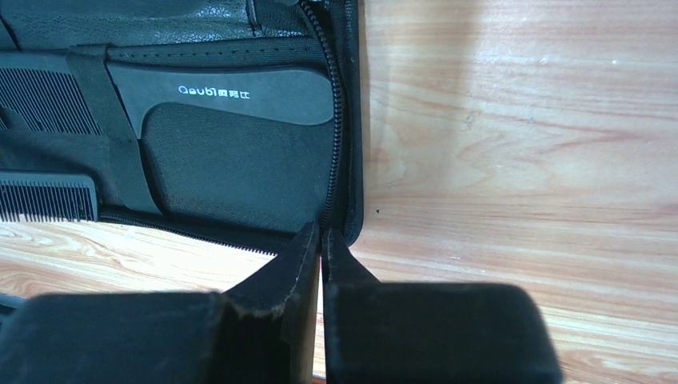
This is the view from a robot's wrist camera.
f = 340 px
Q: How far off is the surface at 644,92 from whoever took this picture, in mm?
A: 103 mm
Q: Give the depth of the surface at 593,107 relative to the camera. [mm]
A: 109 mm
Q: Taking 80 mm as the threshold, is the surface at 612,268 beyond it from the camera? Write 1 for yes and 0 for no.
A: 1
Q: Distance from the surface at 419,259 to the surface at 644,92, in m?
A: 0.100 m
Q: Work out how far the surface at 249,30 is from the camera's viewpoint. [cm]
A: 11.9 cm
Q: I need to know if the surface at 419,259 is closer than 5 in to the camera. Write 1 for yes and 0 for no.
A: 0
